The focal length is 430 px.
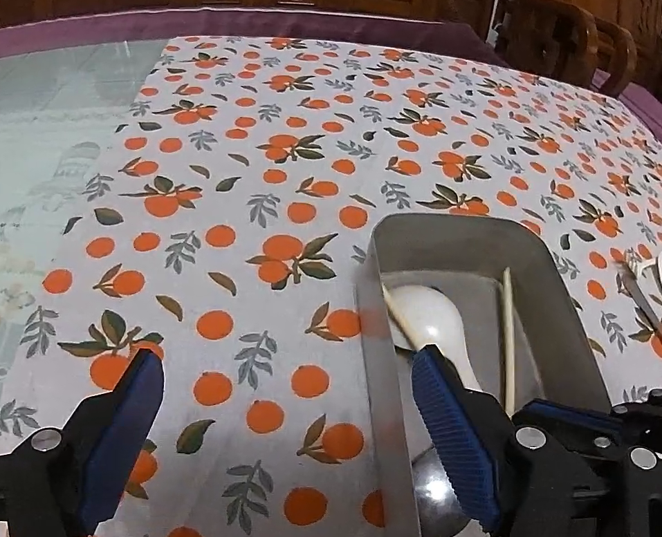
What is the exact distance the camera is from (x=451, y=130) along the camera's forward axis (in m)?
0.443

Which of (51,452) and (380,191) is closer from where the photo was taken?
(51,452)

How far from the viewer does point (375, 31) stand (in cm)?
94.3

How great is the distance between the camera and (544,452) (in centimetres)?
7.1

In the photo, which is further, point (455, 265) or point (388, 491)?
point (455, 265)

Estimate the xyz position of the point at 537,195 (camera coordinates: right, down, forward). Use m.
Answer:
(0.207, -0.069, 0.385)

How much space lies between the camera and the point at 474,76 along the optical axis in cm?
56.9

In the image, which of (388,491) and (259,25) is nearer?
(388,491)

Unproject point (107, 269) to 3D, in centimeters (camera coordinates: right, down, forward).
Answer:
(-15.1, 0.2, 26.1)

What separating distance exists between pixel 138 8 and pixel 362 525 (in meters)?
1.328

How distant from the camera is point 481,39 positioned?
1.079 meters

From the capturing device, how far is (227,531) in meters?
0.173

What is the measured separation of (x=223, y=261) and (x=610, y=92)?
933mm

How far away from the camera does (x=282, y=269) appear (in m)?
0.284

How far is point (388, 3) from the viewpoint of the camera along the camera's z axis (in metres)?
1.061

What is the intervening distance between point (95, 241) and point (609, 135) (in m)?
0.684

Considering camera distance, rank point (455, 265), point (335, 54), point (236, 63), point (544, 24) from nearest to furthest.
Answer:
point (455, 265), point (236, 63), point (335, 54), point (544, 24)

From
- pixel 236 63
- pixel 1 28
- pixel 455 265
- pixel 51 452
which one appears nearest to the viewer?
pixel 51 452

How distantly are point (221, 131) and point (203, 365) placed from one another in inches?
9.57

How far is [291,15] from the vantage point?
0.973 m

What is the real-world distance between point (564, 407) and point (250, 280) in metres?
0.201

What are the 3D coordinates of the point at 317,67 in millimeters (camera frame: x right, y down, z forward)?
(-14, -260, 508)

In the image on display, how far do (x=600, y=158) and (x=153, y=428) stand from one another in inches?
22.80
